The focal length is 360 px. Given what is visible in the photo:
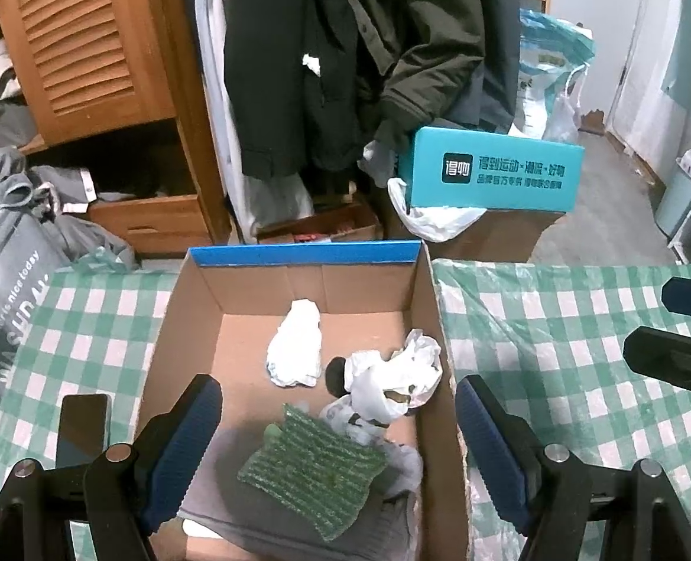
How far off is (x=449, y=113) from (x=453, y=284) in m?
0.330

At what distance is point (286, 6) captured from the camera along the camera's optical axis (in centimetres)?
42.0

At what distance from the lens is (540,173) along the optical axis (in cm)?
55.8

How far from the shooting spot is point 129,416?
32.9 centimetres

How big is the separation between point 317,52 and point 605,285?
561mm

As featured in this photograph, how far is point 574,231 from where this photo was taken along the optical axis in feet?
3.364

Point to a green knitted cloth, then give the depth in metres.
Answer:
(314, 464), 0.241 metres

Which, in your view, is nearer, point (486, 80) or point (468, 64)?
point (468, 64)

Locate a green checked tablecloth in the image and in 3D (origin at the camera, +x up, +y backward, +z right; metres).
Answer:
(564,331), at (-0.063, -0.389, 0.272)

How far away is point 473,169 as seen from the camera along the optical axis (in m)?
0.549

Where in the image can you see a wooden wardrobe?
(79, 13)

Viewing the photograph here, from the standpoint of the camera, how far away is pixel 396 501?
238 mm

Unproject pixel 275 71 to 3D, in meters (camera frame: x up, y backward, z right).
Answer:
(0.323, -0.484, -0.106)

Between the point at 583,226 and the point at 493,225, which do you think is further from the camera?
the point at 583,226

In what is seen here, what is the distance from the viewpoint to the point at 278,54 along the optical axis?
1.535ft

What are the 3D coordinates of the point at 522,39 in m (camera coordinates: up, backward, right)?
(0.421, -0.476, 0.313)

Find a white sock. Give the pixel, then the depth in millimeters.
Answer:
[294,344], 339 millimeters

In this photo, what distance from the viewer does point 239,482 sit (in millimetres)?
250

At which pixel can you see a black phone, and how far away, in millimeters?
(82, 435), 300 millimeters

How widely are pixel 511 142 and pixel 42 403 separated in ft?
2.577

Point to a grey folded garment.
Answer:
[310,535]

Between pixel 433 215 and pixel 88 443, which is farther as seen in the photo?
pixel 433 215

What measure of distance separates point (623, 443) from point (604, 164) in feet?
5.062
